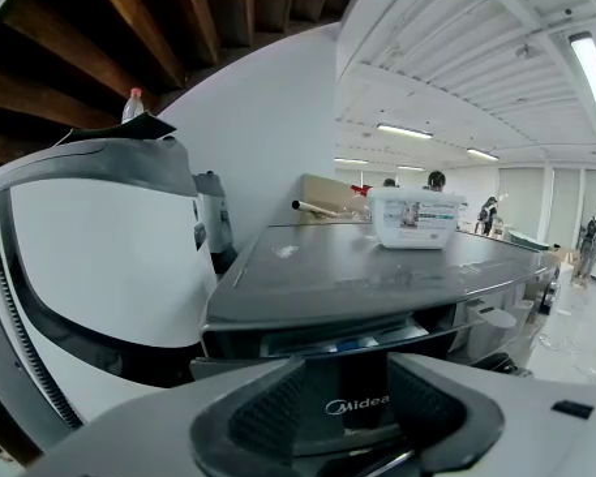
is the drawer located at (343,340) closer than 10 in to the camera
Yep.

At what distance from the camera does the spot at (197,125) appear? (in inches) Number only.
50.6

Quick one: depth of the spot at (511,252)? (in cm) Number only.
23.3

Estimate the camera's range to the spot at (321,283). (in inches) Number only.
7.3

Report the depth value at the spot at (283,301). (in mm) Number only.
157

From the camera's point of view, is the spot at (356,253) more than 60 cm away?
Nope.

